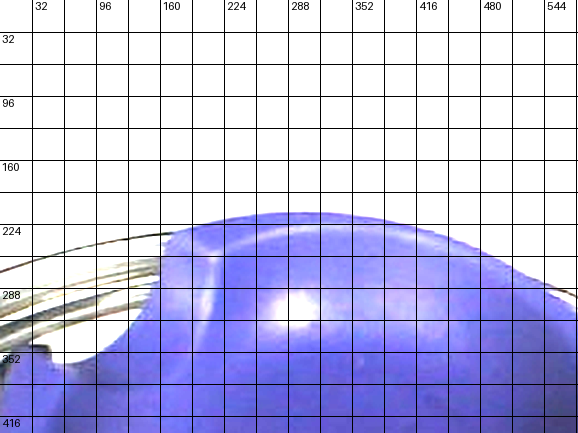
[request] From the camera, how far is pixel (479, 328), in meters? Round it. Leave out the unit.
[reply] 0.12
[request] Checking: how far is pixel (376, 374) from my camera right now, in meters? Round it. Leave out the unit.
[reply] 0.12
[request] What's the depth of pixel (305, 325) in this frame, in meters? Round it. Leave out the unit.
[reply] 0.12
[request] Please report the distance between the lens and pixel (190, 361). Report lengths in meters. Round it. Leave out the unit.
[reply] 0.12
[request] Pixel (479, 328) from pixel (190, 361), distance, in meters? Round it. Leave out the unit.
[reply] 0.03
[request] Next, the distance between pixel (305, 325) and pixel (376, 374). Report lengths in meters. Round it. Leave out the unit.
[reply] 0.01
